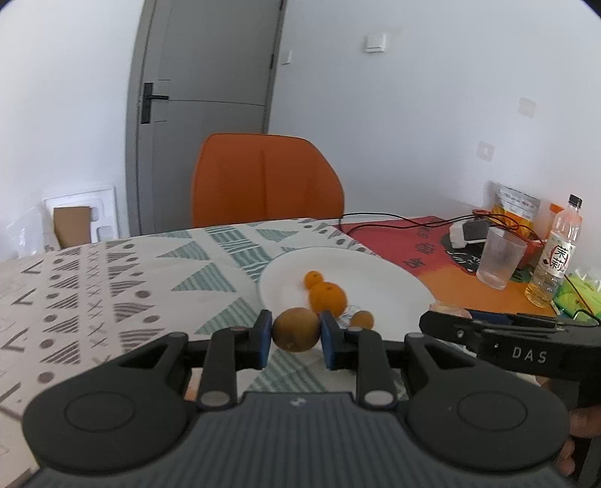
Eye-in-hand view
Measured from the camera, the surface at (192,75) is one hundred twenty-six centimetres away.
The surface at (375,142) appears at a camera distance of one hundred one centimetres.
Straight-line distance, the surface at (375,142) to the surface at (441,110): thirty-two centimetres.
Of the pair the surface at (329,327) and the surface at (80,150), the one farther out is the surface at (80,150).
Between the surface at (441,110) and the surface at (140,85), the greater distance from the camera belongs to the surface at (140,85).
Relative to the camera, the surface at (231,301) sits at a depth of thirty-one centimetres.
